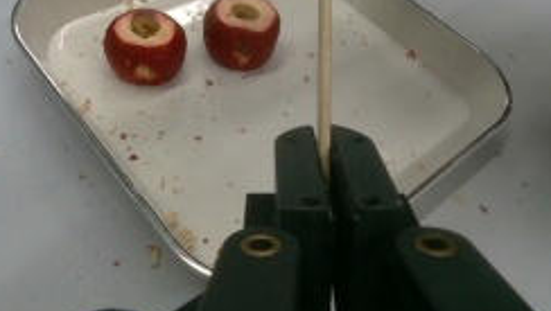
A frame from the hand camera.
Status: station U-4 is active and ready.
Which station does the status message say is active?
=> U-4
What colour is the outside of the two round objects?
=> Red
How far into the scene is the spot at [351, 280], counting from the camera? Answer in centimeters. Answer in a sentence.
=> The distance from the camera to the spot at [351, 280] is 7.5 centimeters.
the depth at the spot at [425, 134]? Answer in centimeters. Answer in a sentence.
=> The camera depth at the spot at [425, 134] is 19.1 centimeters.
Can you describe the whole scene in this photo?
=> A dark gripper holds a thin, light-coloured stick over a shallow tray with a shiny rim. Two round red objects with hollowed-out, pale tops sit at the far side of the tray. Small crumbs and flecks are scattered over the tray and the pale surface around it.
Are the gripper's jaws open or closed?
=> Closed on a thin stick
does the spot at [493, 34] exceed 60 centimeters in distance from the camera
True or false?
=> False.
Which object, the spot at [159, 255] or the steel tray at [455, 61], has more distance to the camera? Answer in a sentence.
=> Of the two, the spot at [159, 255] and the steel tray at [455, 61], the farther is the steel tray at [455, 61].
